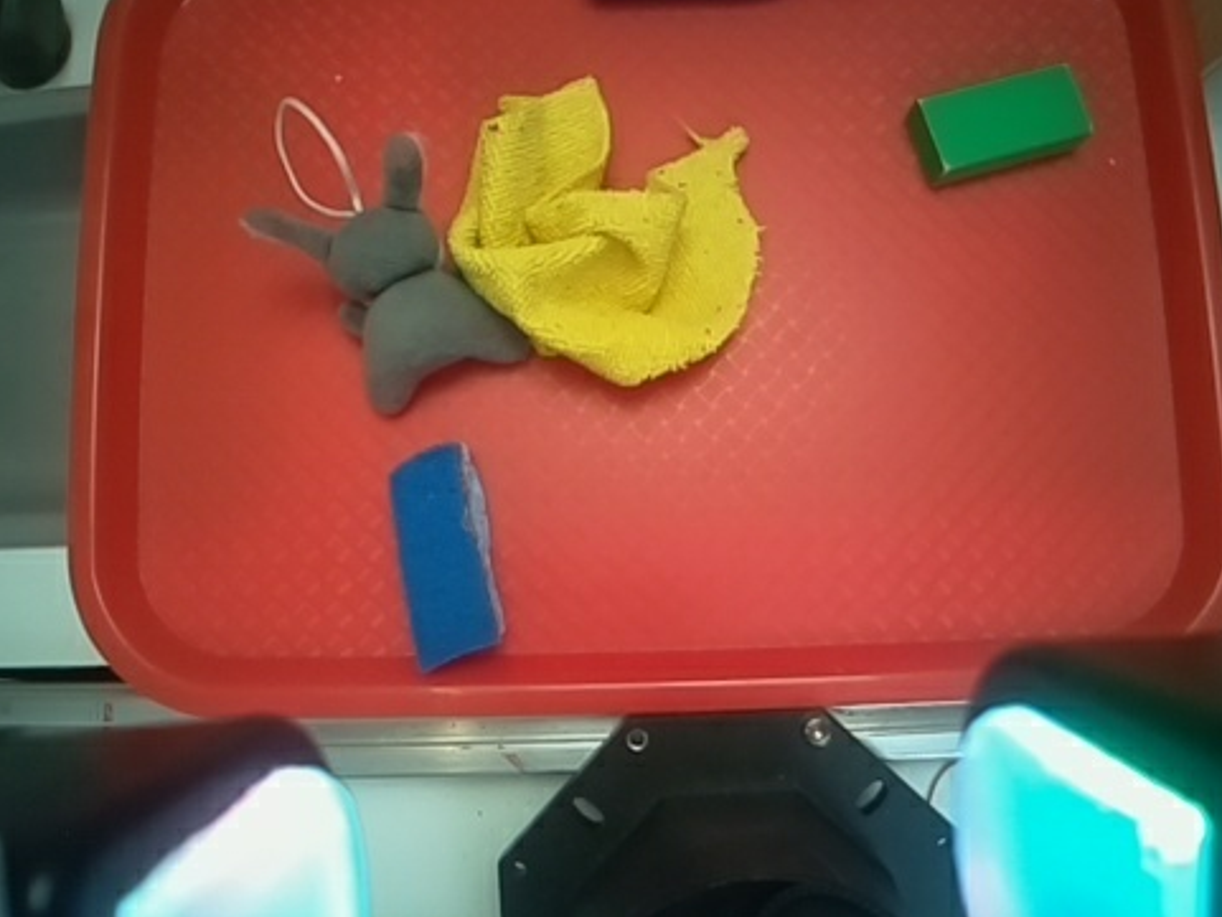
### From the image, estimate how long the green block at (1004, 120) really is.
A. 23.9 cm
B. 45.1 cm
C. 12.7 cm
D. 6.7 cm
D

